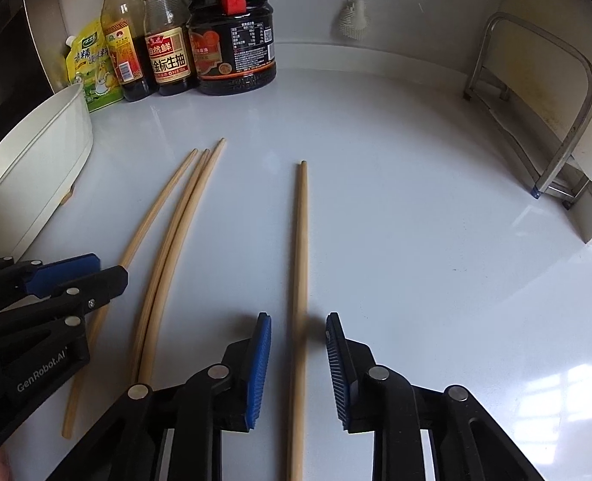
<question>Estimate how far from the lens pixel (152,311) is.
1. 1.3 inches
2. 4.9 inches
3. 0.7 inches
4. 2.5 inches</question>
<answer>2.</answer>
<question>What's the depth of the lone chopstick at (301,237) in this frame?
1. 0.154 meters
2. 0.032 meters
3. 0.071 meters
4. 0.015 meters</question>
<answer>1.</answer>
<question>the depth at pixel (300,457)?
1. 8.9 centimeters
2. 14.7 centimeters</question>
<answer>1.</answer>
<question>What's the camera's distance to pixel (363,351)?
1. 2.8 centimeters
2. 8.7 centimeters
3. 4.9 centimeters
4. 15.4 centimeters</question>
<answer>2.</answer>
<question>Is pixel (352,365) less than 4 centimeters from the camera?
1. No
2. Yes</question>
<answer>1.</answer>
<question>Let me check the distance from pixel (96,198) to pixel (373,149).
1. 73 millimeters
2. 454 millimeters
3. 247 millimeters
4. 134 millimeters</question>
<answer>3.</answer>
